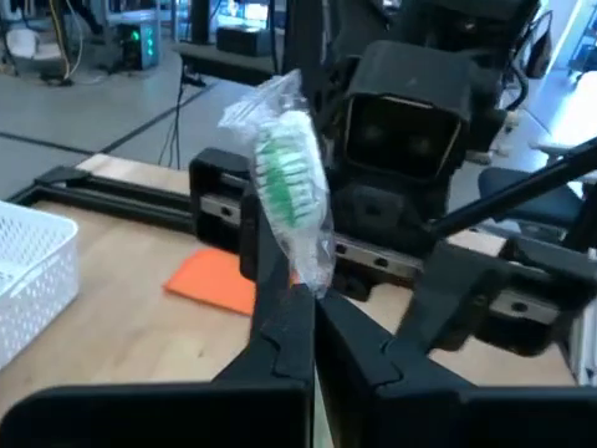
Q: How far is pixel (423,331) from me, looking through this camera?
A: approximately 15 cm
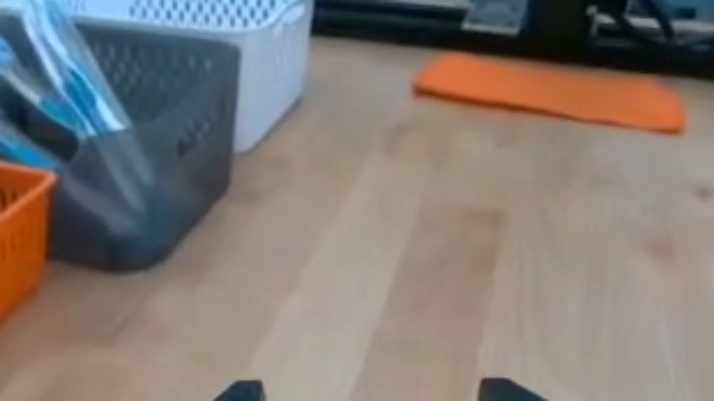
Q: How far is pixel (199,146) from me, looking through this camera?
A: approximately 39 cm
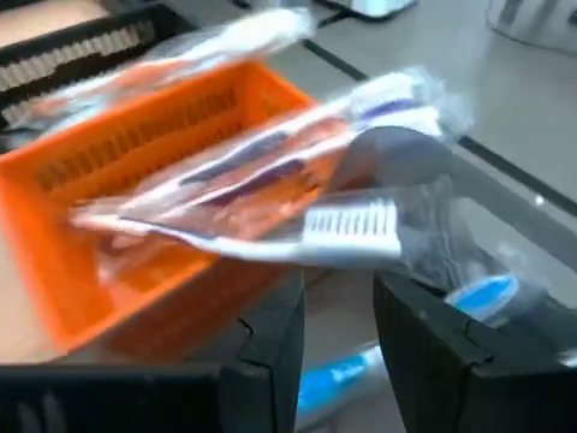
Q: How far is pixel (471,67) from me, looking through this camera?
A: approximately 186 cm
